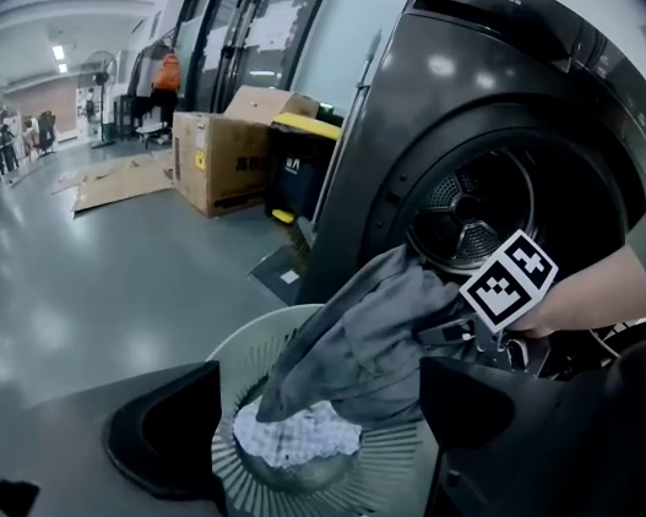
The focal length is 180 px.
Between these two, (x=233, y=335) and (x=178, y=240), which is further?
(x=178, y=240)

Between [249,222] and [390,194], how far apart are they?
0.856m

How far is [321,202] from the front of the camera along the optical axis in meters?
0.601

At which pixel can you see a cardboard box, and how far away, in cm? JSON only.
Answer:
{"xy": [227, 143], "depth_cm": 71.9}

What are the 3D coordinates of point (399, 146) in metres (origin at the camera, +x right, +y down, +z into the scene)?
(0.089, -0.134, 0.196)

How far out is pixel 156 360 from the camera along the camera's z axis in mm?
330

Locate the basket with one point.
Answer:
(291, 499)

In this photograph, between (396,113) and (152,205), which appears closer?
(396,113)

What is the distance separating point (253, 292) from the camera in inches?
24.07

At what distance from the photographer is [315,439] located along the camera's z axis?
0.283m

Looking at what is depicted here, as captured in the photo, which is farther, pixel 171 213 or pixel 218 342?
pixel 171 213

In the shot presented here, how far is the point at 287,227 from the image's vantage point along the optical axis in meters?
1.012

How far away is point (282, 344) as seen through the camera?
31.2cm

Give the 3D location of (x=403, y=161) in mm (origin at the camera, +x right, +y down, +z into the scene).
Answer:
(98, -119, 204)

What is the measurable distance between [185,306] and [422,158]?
66.1cm

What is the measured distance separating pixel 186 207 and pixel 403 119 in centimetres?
108.4

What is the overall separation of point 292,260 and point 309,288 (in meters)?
0.414

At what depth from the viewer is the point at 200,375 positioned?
0.246ft

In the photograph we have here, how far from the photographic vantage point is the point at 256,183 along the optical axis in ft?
3.293

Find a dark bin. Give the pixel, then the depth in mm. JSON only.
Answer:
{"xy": [300, 162], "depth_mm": 796}
